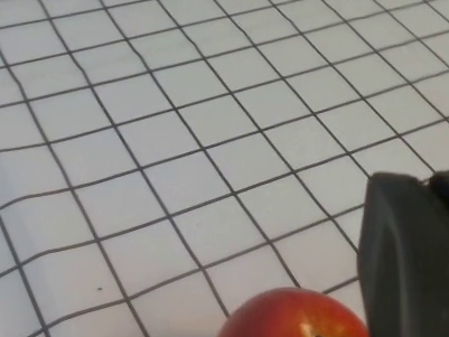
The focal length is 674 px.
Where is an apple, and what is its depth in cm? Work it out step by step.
Position in the image: (292, 317)
Opposite edges: (232, 313), (354, 313)
Apparent size = 354 - 232 = 122 px
Physical size ≈ 5.6 cm
Depth = focal length · physical size / apparent size = 674 · 5.6 / 122 = 30.9 cm
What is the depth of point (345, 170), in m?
0.46
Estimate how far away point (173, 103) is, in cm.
48.5
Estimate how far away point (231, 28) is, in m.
0.55
